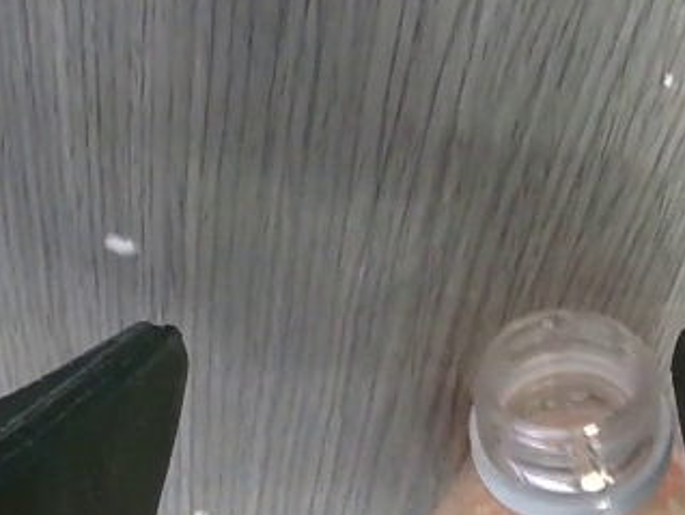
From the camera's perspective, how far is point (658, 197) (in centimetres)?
13.8

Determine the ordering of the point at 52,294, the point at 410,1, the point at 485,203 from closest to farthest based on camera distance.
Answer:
the point at 410,1 < the point at 485,203 < the point at 52,294

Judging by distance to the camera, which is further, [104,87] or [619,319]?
[619,319]

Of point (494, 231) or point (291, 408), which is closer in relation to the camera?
point (494, 231)

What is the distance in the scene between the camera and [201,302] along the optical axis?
0.162m

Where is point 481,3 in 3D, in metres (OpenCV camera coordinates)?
(0.020, -0.037, 0.120)

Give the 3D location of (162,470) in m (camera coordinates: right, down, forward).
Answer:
(-0.029, 0.035, 0.143)

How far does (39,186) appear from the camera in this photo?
0.483 feet

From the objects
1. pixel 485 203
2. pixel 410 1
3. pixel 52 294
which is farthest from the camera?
pixel 52 294

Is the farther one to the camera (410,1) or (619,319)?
(619,319)

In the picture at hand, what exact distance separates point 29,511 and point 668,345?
0.116 metres

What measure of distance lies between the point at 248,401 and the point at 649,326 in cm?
8.2

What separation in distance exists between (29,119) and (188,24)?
1.26 inches

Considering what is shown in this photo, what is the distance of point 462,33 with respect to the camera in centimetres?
12.3

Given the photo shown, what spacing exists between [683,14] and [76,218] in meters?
0.105

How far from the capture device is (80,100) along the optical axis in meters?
0.136

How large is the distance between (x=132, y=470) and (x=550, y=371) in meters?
0.071

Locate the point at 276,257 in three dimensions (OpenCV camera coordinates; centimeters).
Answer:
(-1.1, 0.0, 15.3)

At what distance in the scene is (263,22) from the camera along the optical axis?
12.5 centimetres

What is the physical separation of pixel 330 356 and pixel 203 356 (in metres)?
0.025

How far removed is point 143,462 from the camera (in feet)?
0.438

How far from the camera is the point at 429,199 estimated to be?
14.2 cm

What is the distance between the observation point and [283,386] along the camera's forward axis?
0.573 ft
